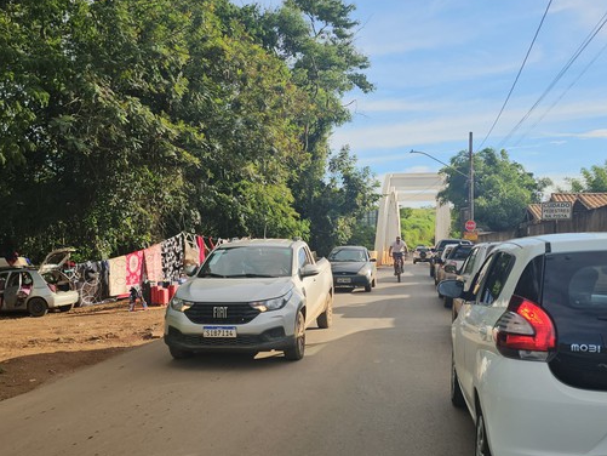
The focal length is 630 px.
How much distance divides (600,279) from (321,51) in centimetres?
4315

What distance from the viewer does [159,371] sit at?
27.2ft

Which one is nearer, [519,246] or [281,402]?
[519,246]

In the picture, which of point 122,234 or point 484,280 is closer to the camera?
point 484,280

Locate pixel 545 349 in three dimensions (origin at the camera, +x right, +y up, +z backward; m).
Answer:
(1.31, -0.66, -3.44)

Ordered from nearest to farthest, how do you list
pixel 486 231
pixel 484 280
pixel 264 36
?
pixel 484 280 → pixel 264 36 → pixel 486 231

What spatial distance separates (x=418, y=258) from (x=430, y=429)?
148ft

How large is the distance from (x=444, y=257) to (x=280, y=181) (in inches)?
376

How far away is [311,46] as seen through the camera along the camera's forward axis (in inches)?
1753

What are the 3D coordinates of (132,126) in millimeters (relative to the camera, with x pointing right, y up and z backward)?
(-5206, 3082, -18978)

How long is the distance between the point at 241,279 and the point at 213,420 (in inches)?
136

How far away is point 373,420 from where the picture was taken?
5855 mm

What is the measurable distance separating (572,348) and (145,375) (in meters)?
5.96

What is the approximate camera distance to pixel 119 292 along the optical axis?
64.8 feet

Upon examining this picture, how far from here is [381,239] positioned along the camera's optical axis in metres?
68.2

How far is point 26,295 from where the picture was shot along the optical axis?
17.5 metres

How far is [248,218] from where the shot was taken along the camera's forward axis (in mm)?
28450

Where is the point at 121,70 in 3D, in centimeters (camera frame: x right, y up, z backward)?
(-530, 458, -1816)

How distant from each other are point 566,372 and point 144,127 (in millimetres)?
17119

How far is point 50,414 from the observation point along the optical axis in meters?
6.32

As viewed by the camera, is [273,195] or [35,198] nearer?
[35,198]

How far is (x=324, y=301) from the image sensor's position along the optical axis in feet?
38.4

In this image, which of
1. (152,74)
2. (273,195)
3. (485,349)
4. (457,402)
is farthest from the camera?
(273,195)
